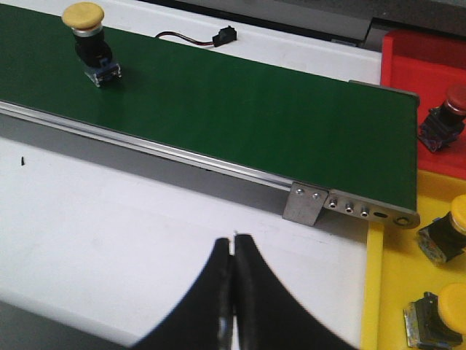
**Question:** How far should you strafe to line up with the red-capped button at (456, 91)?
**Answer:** Estimate: 24.0 cm right.

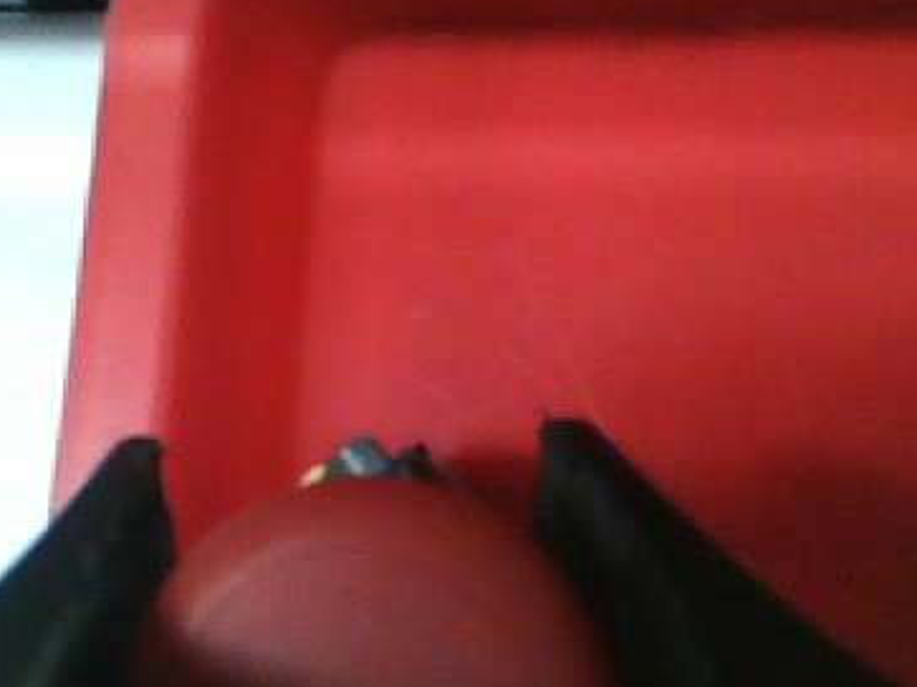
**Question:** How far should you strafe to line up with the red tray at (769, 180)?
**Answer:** Estimate: 5.8 cm right.

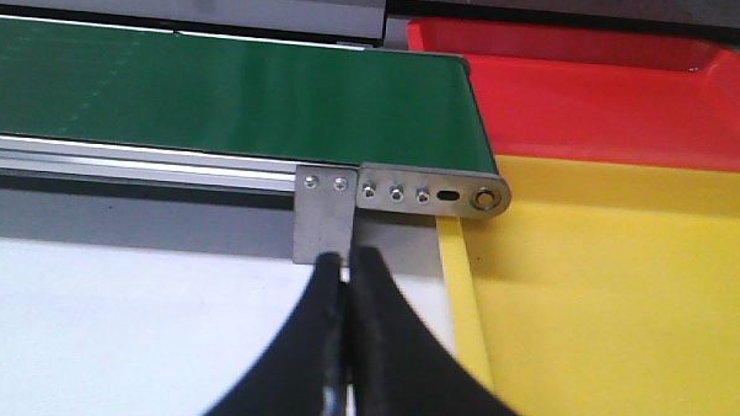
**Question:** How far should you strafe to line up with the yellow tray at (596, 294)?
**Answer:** Estimate: 13.8 cm right.

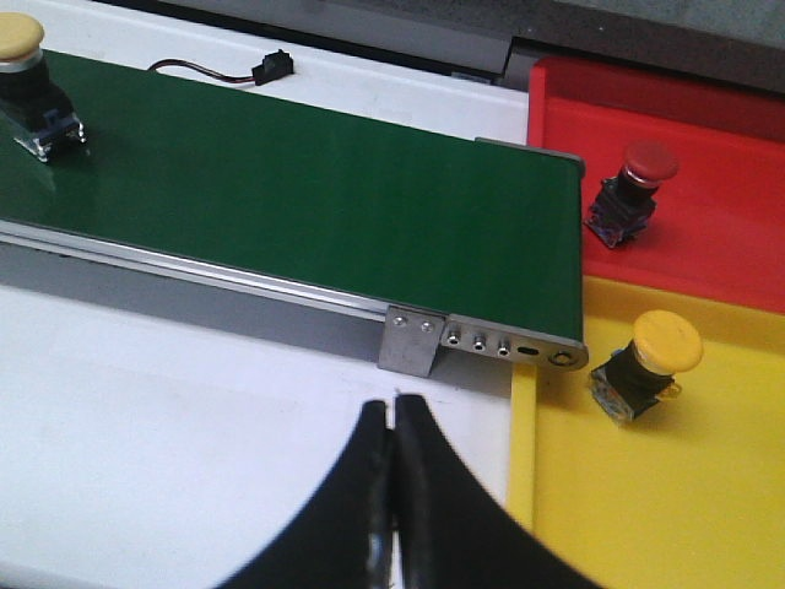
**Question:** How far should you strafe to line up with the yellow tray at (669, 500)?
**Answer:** Estimate: 15.8 cm right.

